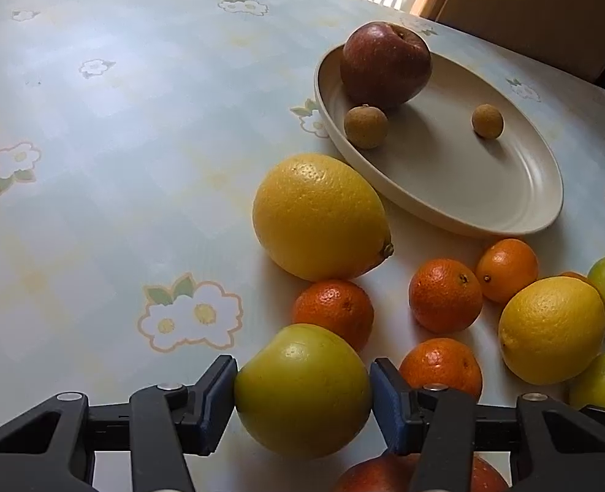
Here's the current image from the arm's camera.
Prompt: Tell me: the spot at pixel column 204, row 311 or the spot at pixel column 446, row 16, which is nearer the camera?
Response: the spot at pixel column 204, row 311

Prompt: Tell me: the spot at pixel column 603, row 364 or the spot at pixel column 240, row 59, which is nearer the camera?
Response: the spot at pixel column 603, row 364

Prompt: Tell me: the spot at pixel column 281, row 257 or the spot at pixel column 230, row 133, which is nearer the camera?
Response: the spot at pixel column 281, row 257

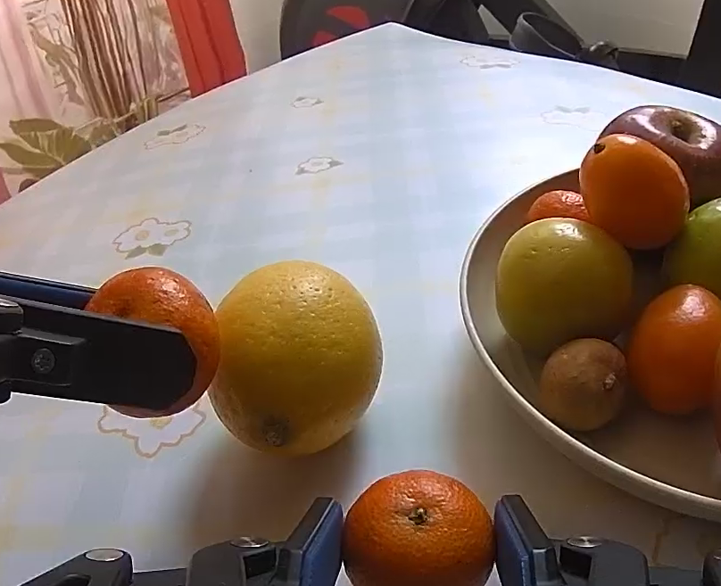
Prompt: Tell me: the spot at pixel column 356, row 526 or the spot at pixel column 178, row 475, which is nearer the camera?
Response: the spot at pixel column 356, row 526

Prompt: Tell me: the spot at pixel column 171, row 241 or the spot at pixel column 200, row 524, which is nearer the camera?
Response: the spot at pixel column 200, row 524

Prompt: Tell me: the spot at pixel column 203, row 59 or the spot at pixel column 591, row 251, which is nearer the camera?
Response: the spot at pixel column 591, row 251

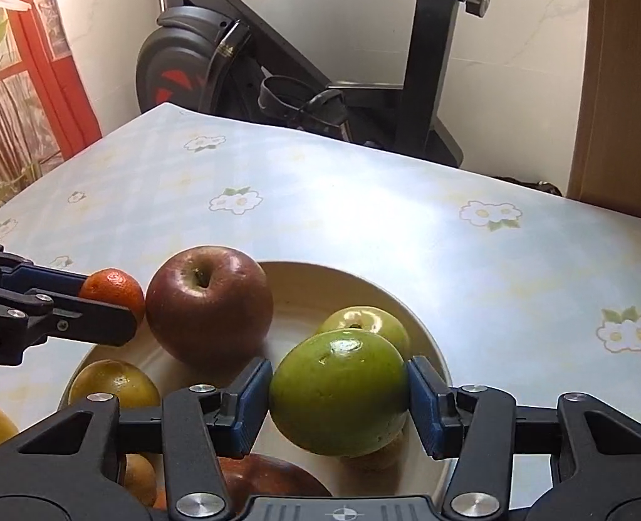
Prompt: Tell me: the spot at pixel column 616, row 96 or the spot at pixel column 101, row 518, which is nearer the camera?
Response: the spot at pixel column 101, row 518

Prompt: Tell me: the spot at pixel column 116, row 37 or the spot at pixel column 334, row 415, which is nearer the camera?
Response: the spot at pixel column 334, row 415

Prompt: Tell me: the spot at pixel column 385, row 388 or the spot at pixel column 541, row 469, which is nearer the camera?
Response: the spot at pixel column 385, row 388

